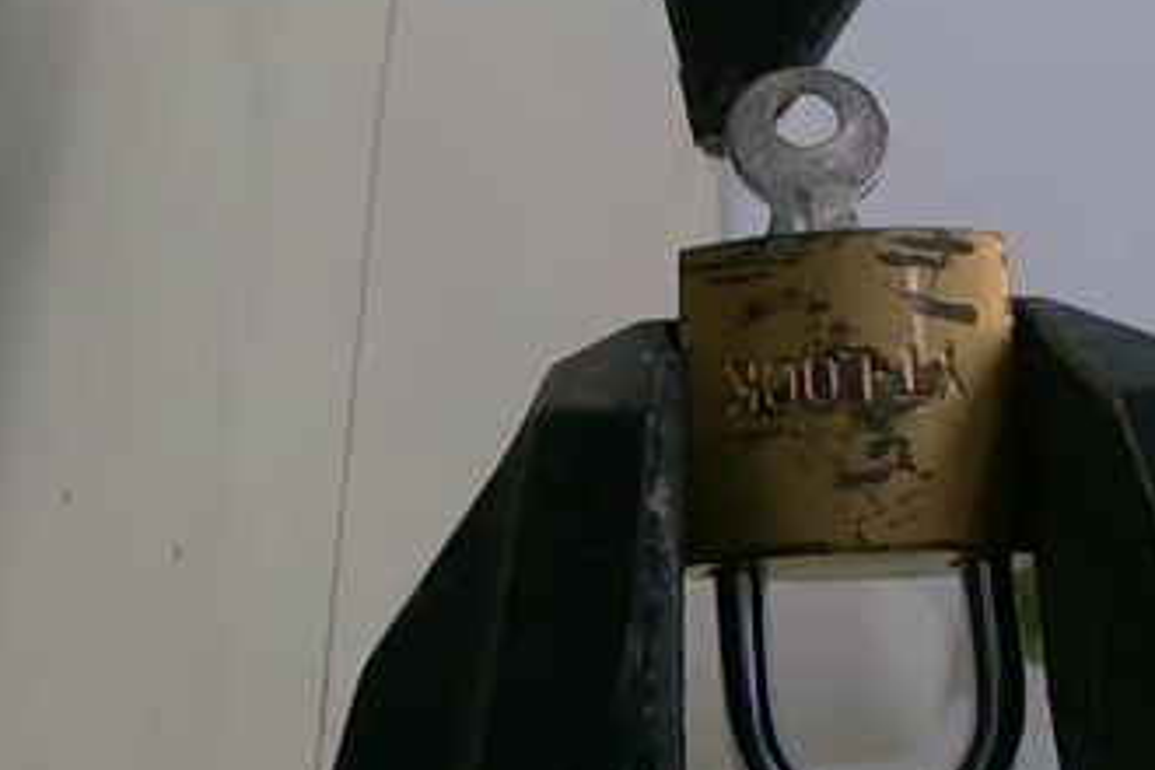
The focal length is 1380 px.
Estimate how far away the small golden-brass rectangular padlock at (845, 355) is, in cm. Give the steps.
Real size ≈ 2.2 cm
Opposite edges: (842, 232), (852, 551)
Size in the image = √((852 - 842)² + (551 - 232)²) = 319 px
Depth = focal length × real size / size in the image = 1380 × 2.2 / 319 = 9.5 cm
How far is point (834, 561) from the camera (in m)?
0.092
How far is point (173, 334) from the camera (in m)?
0.246
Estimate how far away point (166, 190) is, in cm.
24.9
